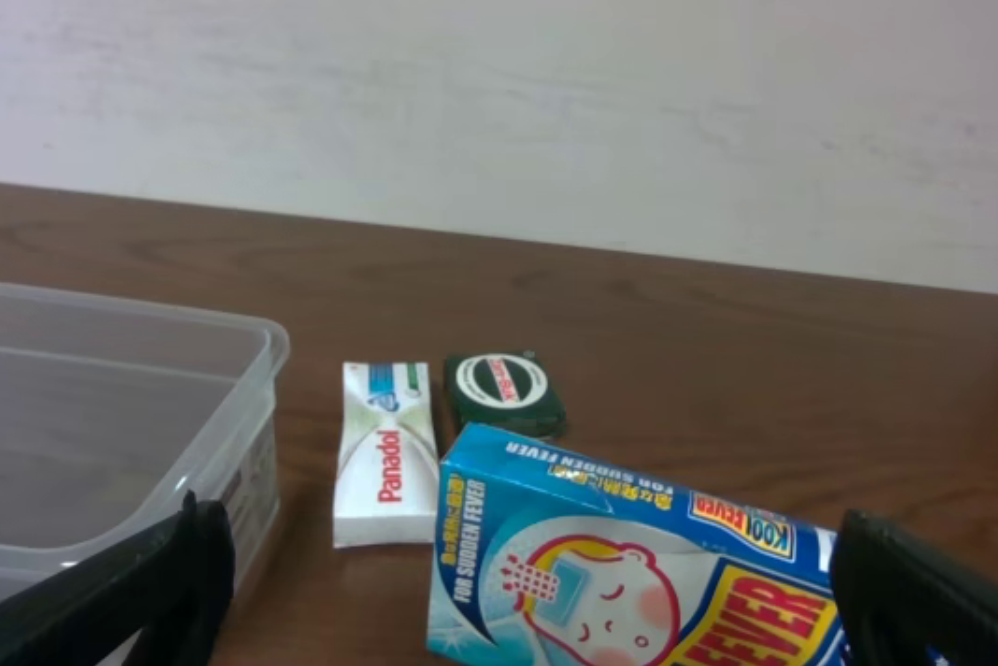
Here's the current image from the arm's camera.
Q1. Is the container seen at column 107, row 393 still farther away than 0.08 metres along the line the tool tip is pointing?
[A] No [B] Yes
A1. B

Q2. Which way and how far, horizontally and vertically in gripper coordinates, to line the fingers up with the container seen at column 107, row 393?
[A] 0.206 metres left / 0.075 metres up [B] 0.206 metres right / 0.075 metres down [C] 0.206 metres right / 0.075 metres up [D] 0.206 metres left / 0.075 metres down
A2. D

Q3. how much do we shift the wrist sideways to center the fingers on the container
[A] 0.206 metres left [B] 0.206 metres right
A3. A

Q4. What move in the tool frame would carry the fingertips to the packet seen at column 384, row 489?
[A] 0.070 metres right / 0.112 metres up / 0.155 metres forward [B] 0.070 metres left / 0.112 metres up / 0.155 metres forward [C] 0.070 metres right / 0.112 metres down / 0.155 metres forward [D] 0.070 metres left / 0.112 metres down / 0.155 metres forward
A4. D

